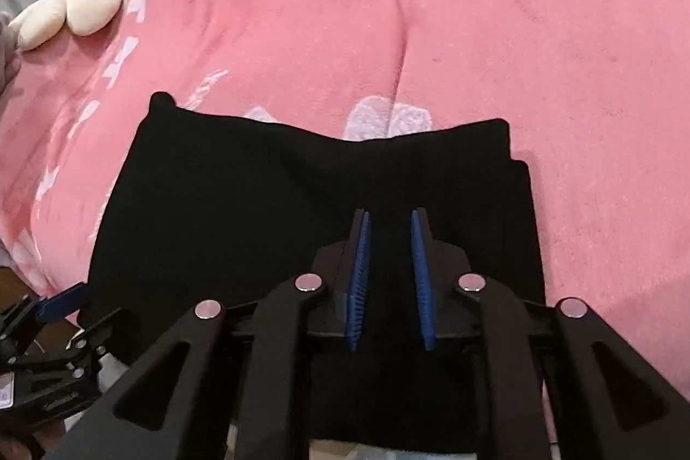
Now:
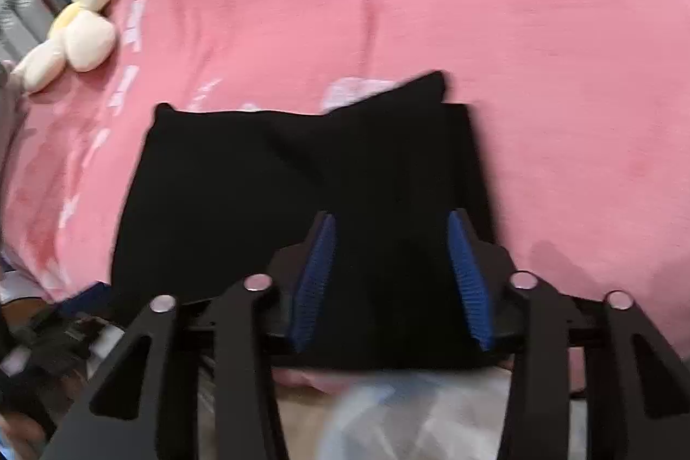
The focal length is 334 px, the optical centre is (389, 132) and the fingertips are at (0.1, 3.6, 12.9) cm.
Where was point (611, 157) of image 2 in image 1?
[656, 232]
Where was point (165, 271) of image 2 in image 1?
[153, 273]
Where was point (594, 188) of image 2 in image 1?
[637, 263]
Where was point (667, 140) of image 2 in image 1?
out of view
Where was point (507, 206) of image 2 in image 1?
[550, 271]
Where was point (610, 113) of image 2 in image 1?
[658, 184]
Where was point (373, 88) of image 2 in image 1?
[404, 114]
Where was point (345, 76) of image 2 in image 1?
[372, 94]
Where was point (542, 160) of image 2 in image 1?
[588, 226]
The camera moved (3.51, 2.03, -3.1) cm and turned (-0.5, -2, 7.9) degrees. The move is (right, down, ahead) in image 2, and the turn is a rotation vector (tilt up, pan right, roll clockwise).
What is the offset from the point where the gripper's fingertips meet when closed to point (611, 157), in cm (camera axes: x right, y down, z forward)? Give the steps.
Match in image 1: (656, 232)
Lens distortion: too large to triangulate
Estimated depth ≈ 17.2 cm
Right of the camera ≈ 13.6 cm
Down from the camera ≈ 1.5 cm
From the fingertips = (right, down, depth) - fingertips = (13.6, 1.5, 17.2) - (0.1, 3.6, 12.9) = (13.5, -2.1, 4.3) cm
Would the fingertips close on that exact spot? no
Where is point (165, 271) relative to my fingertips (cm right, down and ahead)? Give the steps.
Match in image 1: (153, 273)
Lens distortion: too large to triangulate
Estimated depth ≈ 20.1 cm
Right of the camera ≈ -17.6 cm
Down from the camera ≈ 10.9 cm
From the fingertips = (right, down, depth) - fingertips = (-17.6, 10.9, 20.1) - (0.1, 3.6, 12.9) = (-17.7, 7.3, 7.2) cm
Would the fingertips close on that exact spot? no
